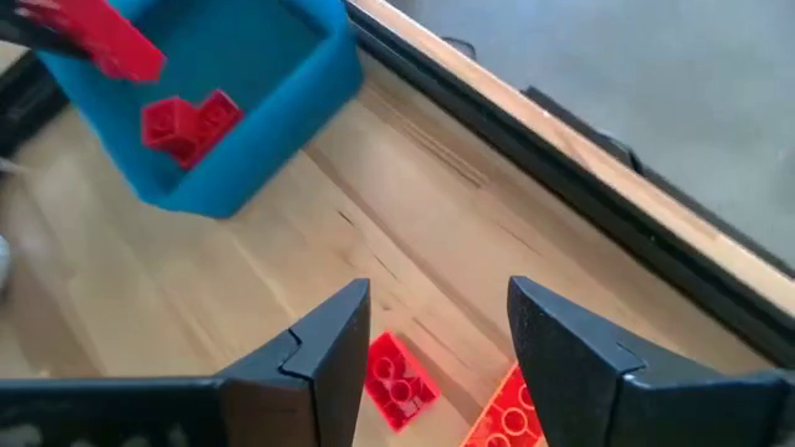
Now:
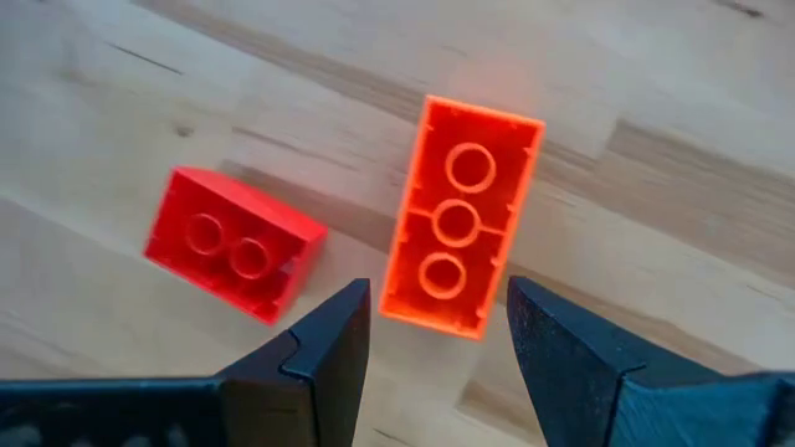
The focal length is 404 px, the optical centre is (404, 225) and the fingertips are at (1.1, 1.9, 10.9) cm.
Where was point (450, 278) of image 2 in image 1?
out of view
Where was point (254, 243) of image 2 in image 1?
[405, 384]
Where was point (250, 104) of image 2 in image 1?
[424, 309]
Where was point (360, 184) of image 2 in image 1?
[467, 377]
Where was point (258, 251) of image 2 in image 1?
[406, 389]
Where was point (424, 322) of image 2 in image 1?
out of view
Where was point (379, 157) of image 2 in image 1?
[481, 366]
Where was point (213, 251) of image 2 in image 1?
[384, 379]
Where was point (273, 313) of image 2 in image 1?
[399, 427]
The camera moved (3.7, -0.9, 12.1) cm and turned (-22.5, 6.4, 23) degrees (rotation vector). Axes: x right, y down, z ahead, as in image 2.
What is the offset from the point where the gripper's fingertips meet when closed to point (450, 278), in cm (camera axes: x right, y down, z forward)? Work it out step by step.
In image 1: out of view, so can't triangulate
Estimated depth ≈ 11.7 cm
Right of the camera = (x - centre x) * depth / focal length = (450 - 404) * 11.7 / 404 = 1.3 cm
Down from the camera = (y - centre y) * depth / focal length = (278 - 225) * 11.7 / 404 = 1.5 cm
From the fingertips = (right, down, depth) - fingertips = (1.3, 1.5, 11.7) - (1.1, 1.9, 10.9) = (0.2, -0.4, 0.8) cm
Between the fingers? maybe
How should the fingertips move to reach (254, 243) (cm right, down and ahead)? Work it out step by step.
In image 1: (405, 384)
Lens distortion: small
Corrected for the turn = (405, 384) rotated by (22.5, -6.4, -23) degrees = (389, 218)
Parallax in x = 389 - 254 = 135 px
Pixels from centre = 389 - 404 = -15 px
Depth = (focal length * move right - pixels from centre * move ahead) / parallax = (404 * 3.7 - (-15) * 12.1) / 135 = (1494.8 - (-181.5)) / 135 = 1676.3 / 135 = 12.4 cm
Right of the camera = (x - centre x) * depth / focal length = (254 - 404) * 12.4 / 404 = -4.6 cm
Down from the camera = (y - centre y) * depth / focal length = (243 - 225) * 12.4 / 404 = 0.6 cm
From the fingertips = (right, down, depth) - fingertips = (-4.6, 0.6, 12.4) - (1.1, 1.9, 10.9) = (-5.7, -1.3, 1.5) cm
Between the fingers? no
